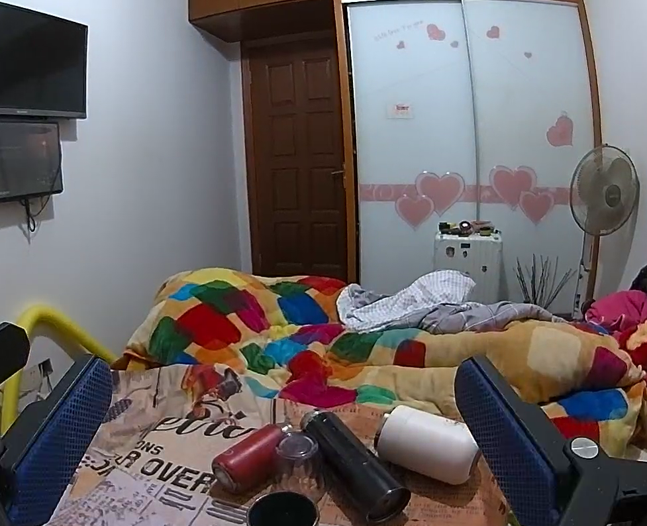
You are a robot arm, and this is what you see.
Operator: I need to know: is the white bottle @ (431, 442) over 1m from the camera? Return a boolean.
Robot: false
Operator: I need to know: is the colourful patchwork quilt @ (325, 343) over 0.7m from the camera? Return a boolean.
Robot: true
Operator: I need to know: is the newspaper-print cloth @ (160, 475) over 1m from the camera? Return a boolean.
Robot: false
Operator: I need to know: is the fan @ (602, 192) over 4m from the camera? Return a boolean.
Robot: false
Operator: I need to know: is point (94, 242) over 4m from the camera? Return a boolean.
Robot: false
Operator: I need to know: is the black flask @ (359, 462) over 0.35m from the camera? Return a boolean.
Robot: true
